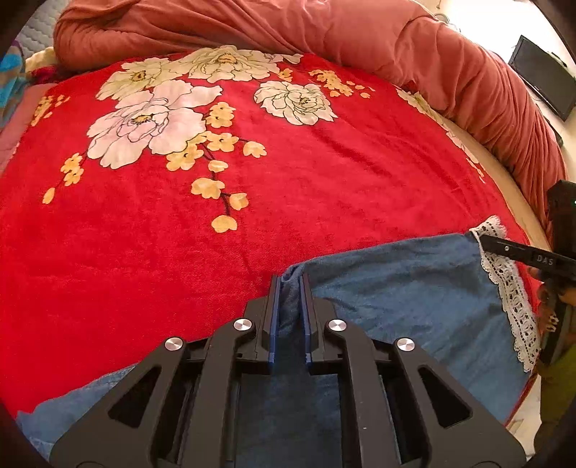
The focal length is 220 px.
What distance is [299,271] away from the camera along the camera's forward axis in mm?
115

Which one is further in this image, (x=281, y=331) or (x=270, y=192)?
(x=270, y=192)

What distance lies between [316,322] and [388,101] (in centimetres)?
39.9

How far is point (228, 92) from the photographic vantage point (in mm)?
224

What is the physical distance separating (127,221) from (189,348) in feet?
0.35

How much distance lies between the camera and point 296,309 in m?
0.10

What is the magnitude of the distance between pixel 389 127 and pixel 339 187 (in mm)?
175

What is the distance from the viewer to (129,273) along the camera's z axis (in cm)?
10.8

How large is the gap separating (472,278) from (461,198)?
135 millimetres

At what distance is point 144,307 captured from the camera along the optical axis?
10.1cm

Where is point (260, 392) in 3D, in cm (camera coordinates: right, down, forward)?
(-1.3, 8.0, 8.7)

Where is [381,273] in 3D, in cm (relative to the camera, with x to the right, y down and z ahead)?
(6.0, 2.8, 13.2)

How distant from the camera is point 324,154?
0.666 ft

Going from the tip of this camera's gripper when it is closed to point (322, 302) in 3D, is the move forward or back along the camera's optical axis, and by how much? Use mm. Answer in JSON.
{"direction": "back", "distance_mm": 37}

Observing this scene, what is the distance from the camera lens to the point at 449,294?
137 mm

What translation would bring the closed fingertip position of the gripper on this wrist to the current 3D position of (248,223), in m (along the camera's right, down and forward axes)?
(-0.026, -0.039, 0.014)

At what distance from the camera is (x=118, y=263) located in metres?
0.11

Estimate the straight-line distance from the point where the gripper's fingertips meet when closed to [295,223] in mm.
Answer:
46

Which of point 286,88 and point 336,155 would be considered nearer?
point 336,155

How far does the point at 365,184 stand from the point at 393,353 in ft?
0.53

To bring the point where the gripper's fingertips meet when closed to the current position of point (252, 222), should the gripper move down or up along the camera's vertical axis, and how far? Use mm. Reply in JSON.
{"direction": "up", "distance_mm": 40}

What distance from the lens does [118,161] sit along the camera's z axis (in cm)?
14.7

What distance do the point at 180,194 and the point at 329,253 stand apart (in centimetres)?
11.2

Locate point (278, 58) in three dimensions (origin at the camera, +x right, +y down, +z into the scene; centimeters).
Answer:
(-1.6, -31.4, 31.9)

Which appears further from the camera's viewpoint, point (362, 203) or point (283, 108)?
point (283, 108)

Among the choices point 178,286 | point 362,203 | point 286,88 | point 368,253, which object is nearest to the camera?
point 178,286

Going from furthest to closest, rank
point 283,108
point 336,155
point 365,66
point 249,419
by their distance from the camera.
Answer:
point 365,66 → point 283,108 → point 336,155 → point 249,419
